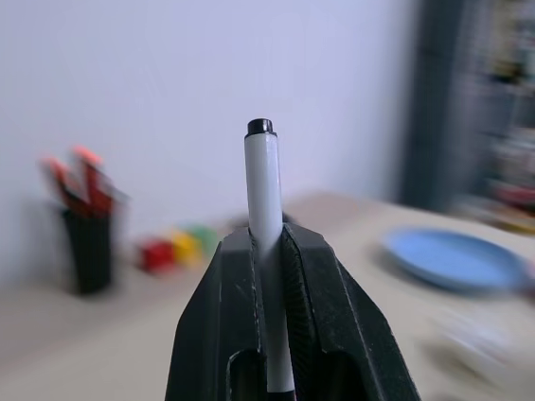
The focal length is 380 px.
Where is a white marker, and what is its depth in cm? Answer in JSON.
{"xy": [260, 141], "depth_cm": 9.6}
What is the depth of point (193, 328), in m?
0.064
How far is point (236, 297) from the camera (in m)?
0.066
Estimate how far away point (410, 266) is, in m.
0.538
